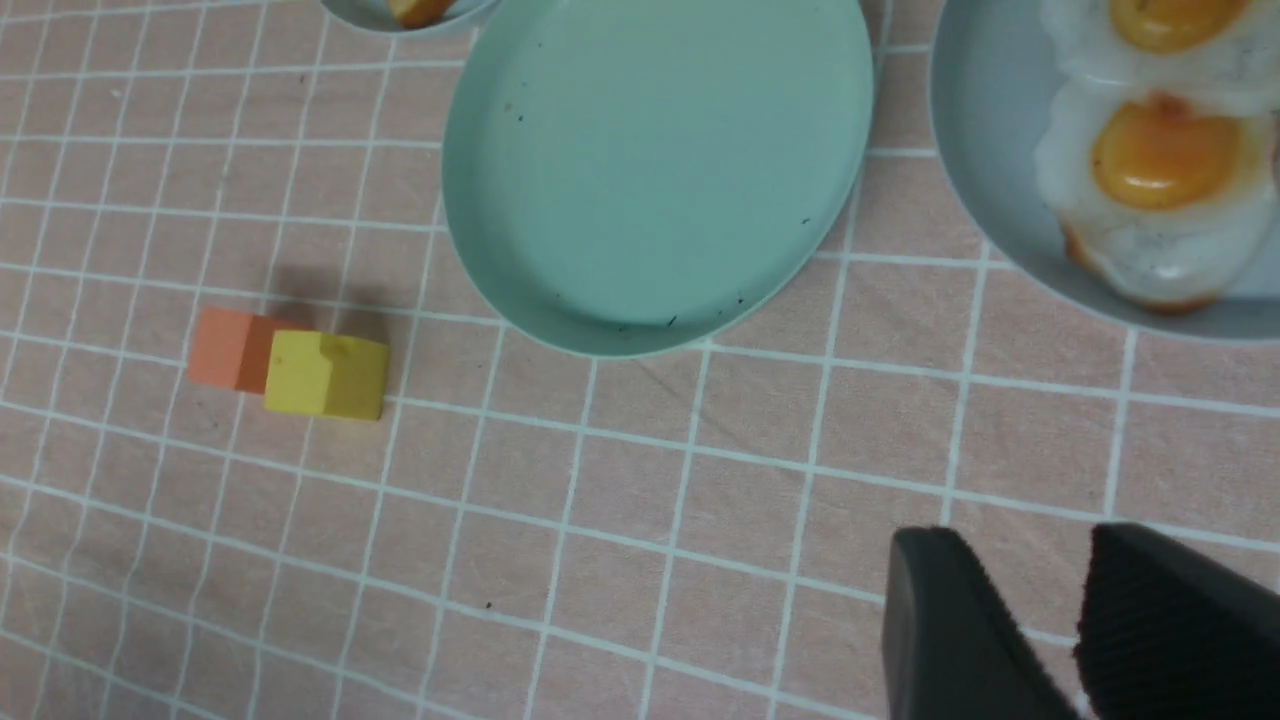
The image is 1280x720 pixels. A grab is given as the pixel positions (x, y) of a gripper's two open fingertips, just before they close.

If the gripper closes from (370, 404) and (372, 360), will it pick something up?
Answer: No

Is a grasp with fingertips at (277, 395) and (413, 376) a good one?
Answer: No

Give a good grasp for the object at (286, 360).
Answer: [[333, 452], [355, 313]]

